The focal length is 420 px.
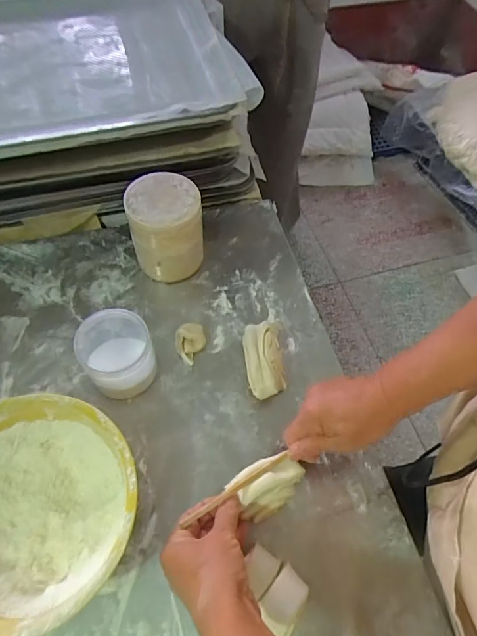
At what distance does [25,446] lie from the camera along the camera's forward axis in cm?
46.1

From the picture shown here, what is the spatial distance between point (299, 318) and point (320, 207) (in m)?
1.29

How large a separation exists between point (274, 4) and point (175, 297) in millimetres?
765

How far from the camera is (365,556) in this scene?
1.527 feet

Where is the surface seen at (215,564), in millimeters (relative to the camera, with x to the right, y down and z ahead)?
(-19, 202, 347)

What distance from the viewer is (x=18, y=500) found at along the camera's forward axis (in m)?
0.45

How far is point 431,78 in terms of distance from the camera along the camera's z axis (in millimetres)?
1789

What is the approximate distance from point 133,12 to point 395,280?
1.21m

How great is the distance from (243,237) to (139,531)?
434 millimetres

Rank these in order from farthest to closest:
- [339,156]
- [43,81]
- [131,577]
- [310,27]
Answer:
[339,156] > [310,27] > [43,81] > [131,577]

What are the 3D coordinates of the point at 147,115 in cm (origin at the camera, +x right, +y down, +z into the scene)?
(-12.7, -28.2, 59.1)

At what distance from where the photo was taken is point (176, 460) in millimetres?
499

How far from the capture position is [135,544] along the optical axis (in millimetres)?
454

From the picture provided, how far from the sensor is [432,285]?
1.58 m

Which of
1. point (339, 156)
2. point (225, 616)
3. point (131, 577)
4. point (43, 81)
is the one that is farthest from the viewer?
point (339, 156)

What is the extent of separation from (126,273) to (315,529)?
42.4 centimetres

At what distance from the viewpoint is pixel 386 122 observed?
1.87 meters

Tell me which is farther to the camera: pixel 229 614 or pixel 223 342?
pixel 223 342

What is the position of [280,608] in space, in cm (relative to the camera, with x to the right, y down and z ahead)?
(4.0, 27.5, 40.0)

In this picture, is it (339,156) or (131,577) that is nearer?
(131,577)

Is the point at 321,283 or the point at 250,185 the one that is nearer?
the point at 250,185

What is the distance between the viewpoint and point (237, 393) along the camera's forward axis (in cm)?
54.2

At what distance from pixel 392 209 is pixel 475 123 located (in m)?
0.41
